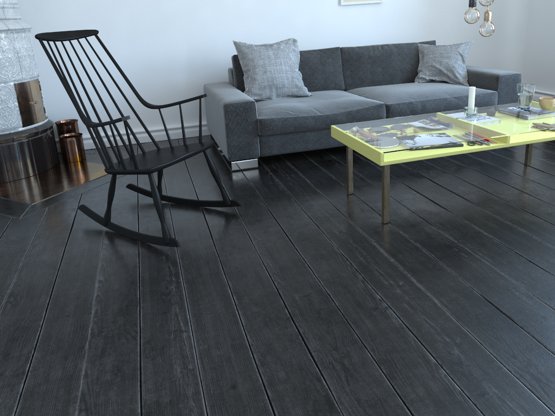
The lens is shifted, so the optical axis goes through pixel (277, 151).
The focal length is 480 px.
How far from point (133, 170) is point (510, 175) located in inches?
87.6

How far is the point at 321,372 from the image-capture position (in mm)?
1431

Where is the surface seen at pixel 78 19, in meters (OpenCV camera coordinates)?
(-1.59, -1.05, 3.81)

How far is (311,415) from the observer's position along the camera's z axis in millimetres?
1279

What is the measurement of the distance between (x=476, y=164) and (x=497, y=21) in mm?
2418

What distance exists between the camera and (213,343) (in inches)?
62.4

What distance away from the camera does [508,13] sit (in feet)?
16.0

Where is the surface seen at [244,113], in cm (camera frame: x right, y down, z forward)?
(-22, -25, 319)

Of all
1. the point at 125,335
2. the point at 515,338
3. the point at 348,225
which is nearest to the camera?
the point at 515,338

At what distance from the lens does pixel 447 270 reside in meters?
1.93

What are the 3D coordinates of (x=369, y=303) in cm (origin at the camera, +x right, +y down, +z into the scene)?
(34, 56, 175)

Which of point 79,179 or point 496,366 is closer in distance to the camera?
point 496,366

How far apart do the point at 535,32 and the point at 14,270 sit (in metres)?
5.02

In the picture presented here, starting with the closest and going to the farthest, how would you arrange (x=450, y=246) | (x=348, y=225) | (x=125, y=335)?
(x=125, y=335), (x=450, y=246), (x=348, y=225)

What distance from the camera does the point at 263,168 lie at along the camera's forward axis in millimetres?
3330

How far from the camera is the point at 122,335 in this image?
1.65 meters

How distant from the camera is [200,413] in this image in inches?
51.5

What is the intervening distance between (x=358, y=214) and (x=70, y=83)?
2.70 meters

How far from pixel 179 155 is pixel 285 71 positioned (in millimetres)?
1595

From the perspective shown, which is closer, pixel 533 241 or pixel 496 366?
pixel 496 366

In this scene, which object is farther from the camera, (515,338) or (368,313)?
(368,313)

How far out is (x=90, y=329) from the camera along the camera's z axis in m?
1.69

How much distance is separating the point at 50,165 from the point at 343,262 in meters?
2.54
